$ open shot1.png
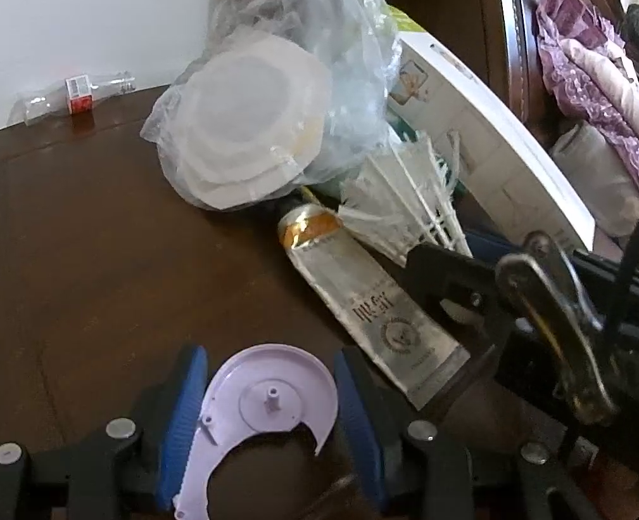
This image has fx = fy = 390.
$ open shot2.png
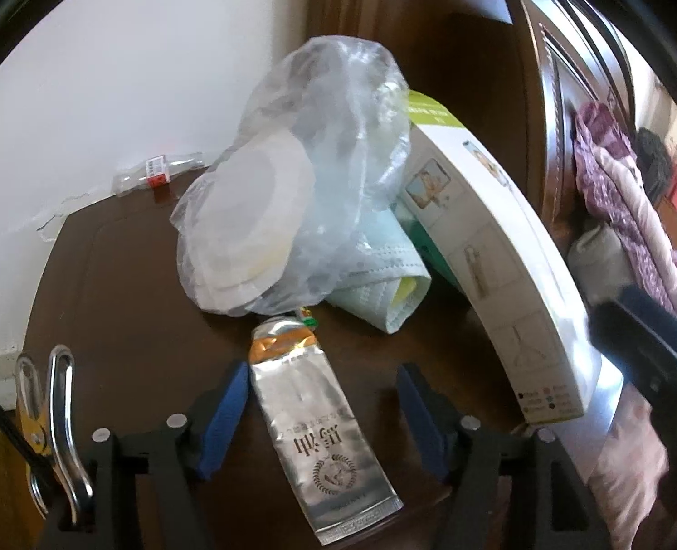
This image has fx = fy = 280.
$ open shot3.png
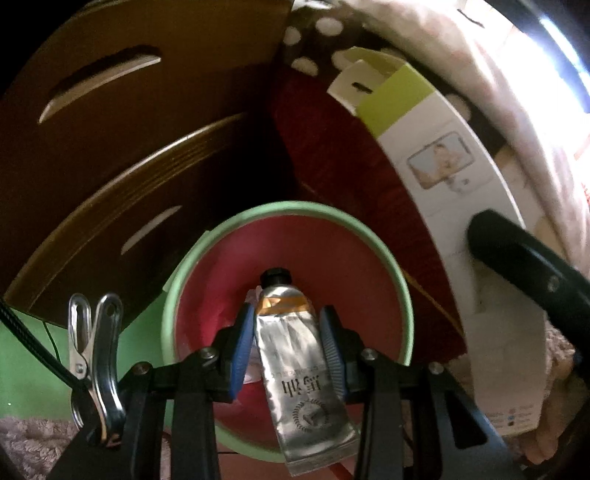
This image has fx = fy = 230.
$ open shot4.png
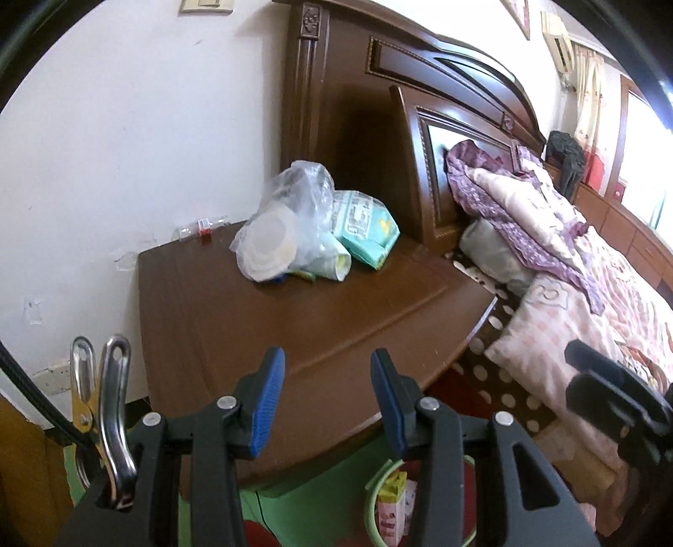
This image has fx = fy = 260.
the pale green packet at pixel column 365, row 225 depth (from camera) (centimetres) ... 37.6
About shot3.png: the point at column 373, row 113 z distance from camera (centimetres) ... 8.0
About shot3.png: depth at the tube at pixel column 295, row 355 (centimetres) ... 10.1
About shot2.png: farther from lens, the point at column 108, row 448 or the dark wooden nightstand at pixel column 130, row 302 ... dark wooden nightstand at pixel column 130, row 302
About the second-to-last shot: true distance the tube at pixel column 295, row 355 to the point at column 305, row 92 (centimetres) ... 26.0
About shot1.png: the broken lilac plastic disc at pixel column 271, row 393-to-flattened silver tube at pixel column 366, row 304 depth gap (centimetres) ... 3.8
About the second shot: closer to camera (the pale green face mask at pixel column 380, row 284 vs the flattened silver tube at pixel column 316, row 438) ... flattened silver tube
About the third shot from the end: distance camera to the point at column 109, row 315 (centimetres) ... 12.8
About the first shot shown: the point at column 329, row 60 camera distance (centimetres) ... 17.3
